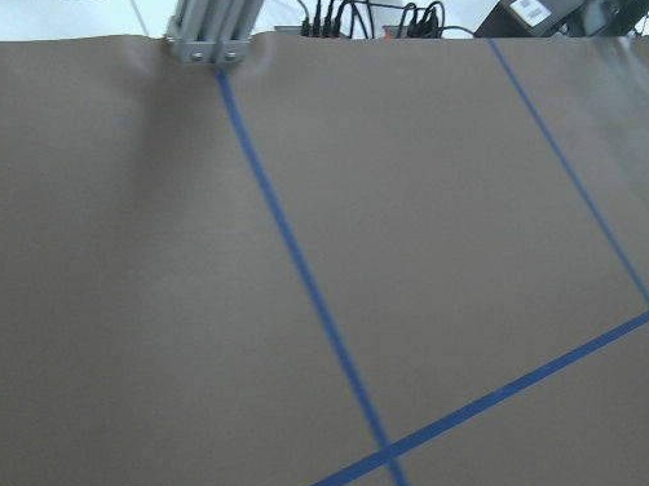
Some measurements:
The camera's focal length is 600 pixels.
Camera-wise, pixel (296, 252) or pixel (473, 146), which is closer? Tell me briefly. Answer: Between pixel (296, 252) and pixel (473, 146), the lens is nearest to pixel (296, 252).
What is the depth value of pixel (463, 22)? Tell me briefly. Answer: Pixel (463, 22) sits 976 mm from the camera.
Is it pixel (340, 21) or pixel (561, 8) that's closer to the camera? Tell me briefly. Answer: Comparing pixel (340, 21) with pixel (561, 8), the nearer to the camera is pixel (340, 21).
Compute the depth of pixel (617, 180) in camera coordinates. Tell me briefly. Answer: The camera is separated from pixel (617, 180) by 749 mm.
